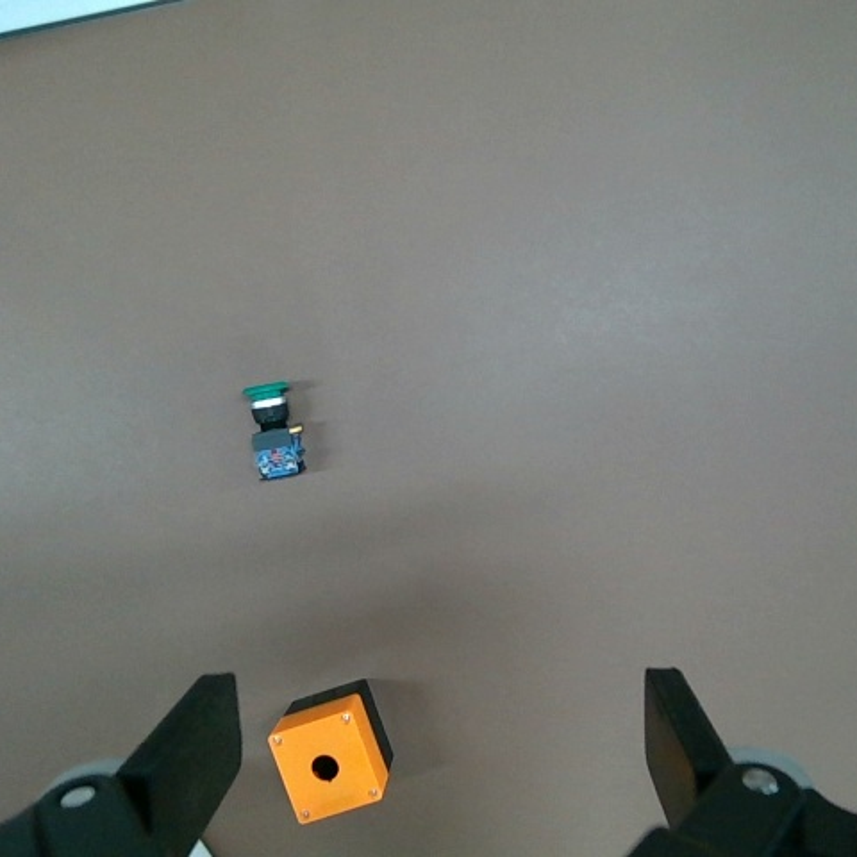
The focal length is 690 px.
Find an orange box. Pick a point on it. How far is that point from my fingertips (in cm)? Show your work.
Where the fingertips would meet: at (442, 682), depth ≈ 16.4 cm
Orange box: at (331, 748), depth ≈ 54.2 cm
Forward = object depth - fingertip depth = 54.2 - 16.4 = 37.8 cm
Right of the fingertips ≈ -11.3 cm
Down from the fingertips ≈ 19.1 cm
Straight-line distance = √(forward² + right² + down²) = √(37.8² + (-11.3)² + 19.1²) = 43.8 cm
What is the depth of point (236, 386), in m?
0.591
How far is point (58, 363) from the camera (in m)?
0.593
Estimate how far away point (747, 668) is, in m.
0.595
